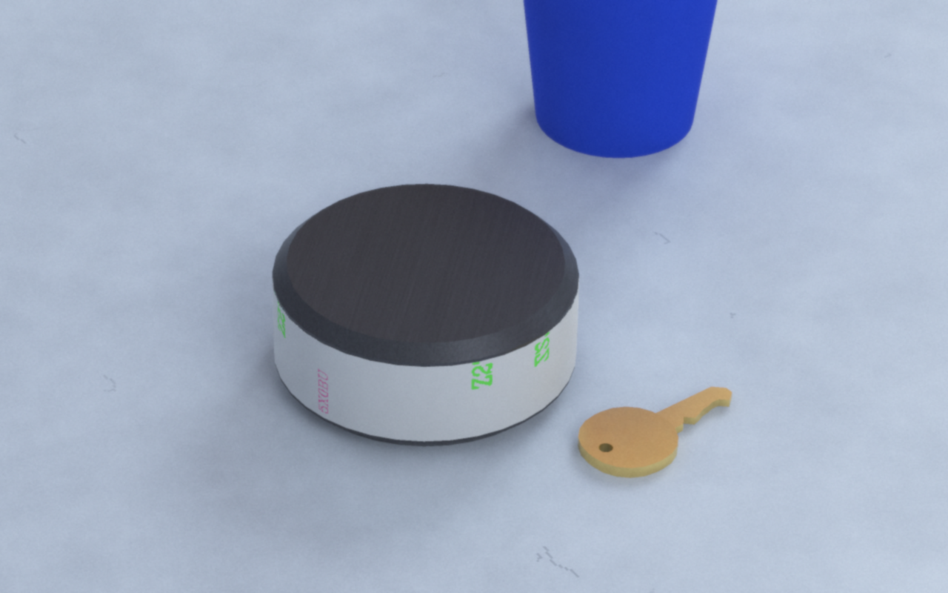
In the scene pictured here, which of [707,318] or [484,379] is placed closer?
[484,379]

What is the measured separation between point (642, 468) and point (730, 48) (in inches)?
8.90

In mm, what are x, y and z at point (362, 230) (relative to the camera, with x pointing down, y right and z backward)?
(-18, -31, -963)

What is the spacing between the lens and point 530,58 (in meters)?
1.06

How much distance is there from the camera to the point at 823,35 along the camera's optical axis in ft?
3.68

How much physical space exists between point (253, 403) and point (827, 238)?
0.19m

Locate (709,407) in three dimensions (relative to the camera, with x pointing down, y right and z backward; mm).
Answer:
(31, 65, -954)

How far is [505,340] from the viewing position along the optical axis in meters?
0.93

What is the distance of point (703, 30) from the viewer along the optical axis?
104.4 centimetres

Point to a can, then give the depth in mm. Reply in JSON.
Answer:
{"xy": [425, 314], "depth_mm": 931}

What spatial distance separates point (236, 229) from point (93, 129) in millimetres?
72

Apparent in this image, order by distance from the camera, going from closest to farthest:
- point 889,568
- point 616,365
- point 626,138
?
point 889,568
point 616,365
point 626,138

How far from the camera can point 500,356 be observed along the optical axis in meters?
0.93

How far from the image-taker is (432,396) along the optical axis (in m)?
0.93

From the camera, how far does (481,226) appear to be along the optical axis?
3.170 ft

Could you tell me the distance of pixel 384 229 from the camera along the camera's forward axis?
96.4cm

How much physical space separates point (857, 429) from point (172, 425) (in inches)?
7.43

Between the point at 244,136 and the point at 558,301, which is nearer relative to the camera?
the point at 558,301
